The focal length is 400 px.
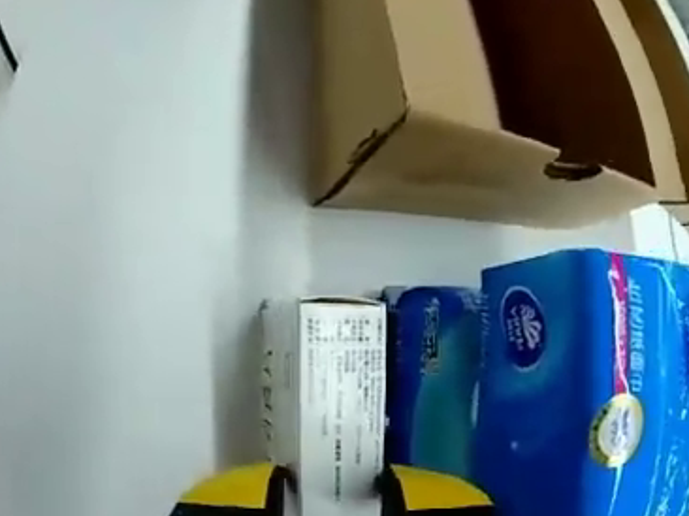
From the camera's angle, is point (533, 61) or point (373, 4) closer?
point (373, 4)

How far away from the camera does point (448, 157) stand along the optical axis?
0.128 m

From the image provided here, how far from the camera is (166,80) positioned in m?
0.172

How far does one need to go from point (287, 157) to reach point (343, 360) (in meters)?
0.119

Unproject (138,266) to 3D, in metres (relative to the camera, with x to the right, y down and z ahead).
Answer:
(-0.089, 0.002, 0.155)

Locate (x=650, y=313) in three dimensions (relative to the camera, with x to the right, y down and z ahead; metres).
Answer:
(0.084, 0.013, 0.084)

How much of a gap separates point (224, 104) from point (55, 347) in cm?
14.0

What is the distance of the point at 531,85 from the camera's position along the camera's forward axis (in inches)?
9.21

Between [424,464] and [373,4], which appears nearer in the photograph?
[373,4]

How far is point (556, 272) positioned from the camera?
0.313 feet

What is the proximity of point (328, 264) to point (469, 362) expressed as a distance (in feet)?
0.260

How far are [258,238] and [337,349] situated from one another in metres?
0.091

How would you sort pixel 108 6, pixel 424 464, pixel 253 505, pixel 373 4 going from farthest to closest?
1. pixel 108 6
2. pixel 424 464
3. pixel 373 4
4. pixel 253 505

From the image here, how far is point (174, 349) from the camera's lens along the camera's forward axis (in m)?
0.155

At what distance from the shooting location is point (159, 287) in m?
0.157

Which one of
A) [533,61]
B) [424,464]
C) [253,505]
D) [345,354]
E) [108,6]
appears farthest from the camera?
[533,61]

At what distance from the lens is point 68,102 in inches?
6.00

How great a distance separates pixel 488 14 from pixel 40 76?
30.9 centimetres

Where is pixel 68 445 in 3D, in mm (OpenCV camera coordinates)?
(-122, 81, 130)

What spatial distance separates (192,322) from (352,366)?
0.297 ft

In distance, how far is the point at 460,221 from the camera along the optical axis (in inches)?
8.50

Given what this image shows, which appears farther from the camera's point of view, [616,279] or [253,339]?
[253,339]

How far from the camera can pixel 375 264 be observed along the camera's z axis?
0.634 ft
